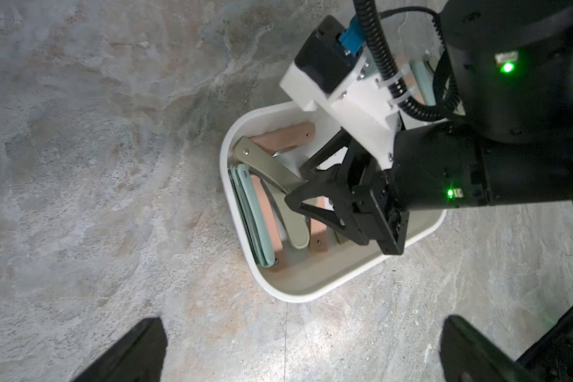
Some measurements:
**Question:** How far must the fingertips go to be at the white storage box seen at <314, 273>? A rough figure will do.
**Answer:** Something like 7 inches.

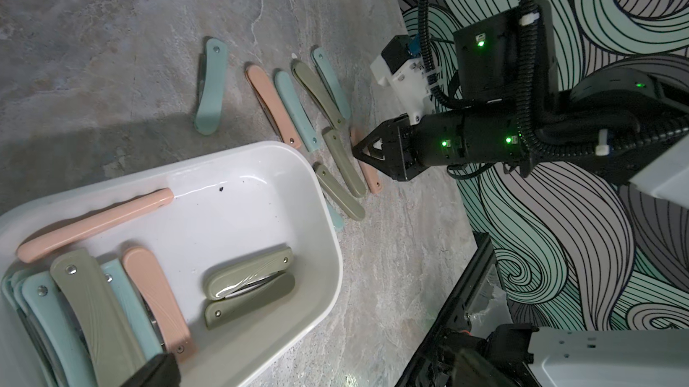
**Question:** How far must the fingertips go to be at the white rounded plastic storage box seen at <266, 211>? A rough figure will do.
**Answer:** Something like 9 inches.

